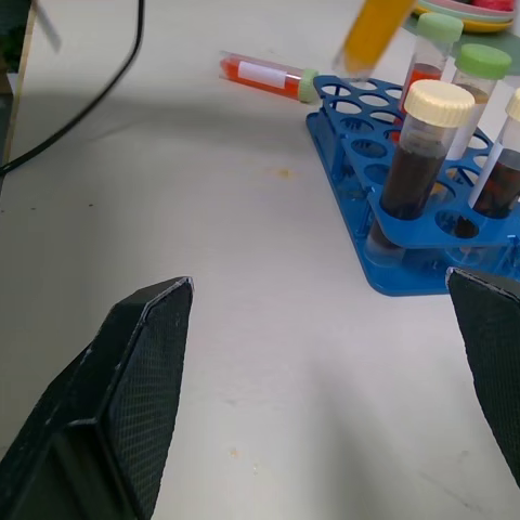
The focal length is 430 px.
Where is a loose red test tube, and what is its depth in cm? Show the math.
Location: (264, 75)
Opposite edges: (266, 90), (272, 63)
Size in the image = sqrt((272 - 266)^2 + (90 - 63)^2) = 28 px
Actual size: about 2.8 cm
Distance = focal length * actual size / size in the image = 430 * 2.8 / 28 = 43.0 cm
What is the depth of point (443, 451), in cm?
20.1
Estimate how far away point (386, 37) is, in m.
0.24
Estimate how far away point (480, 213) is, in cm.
27.4
